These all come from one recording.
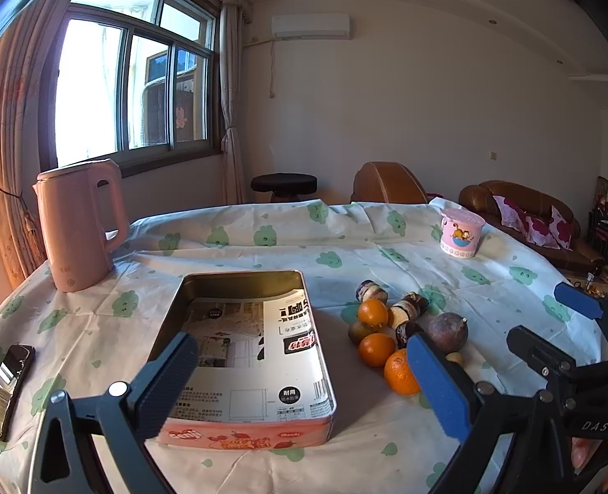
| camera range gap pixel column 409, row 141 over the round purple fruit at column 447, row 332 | 2.03 meters. |
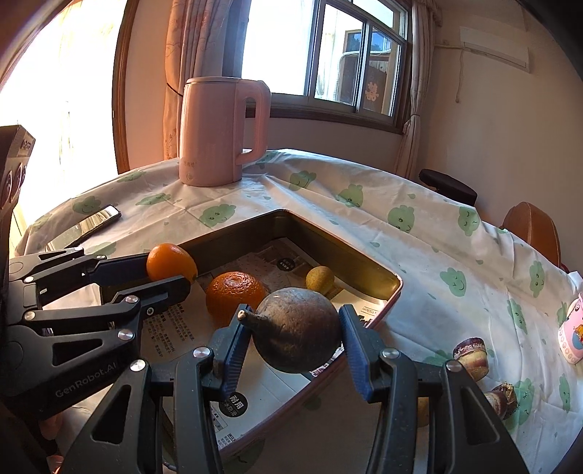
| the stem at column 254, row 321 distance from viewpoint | 0.10 meters. |
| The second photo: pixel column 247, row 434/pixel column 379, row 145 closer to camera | Pixel column 247, row 434. |
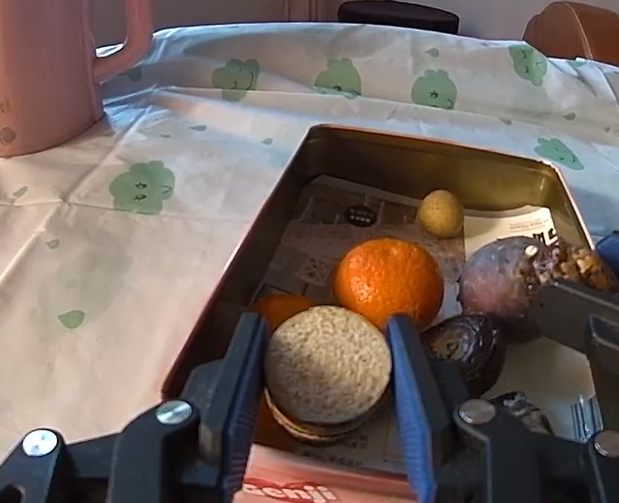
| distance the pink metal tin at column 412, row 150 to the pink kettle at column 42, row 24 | 0.29 meters. |
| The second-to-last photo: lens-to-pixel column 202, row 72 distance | 0.67 meters. |
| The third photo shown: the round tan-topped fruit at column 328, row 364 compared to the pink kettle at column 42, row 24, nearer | The round tan-topped fruit. |
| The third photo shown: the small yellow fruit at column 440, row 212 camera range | 0.23 meters. |
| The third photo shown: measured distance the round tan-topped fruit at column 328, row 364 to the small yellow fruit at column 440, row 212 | 0.15 meters. |
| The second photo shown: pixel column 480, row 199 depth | 1.62 meters. |
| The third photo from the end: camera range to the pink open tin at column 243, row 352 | 0.24 meters. |
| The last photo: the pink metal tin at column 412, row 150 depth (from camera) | 0.25 meters. |
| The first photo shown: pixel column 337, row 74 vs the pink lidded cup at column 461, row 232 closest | The pink lidded cup at column 461, row 232. |
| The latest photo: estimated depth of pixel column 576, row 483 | 0.06 meters. |
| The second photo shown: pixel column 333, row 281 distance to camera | 0.19 meters. |
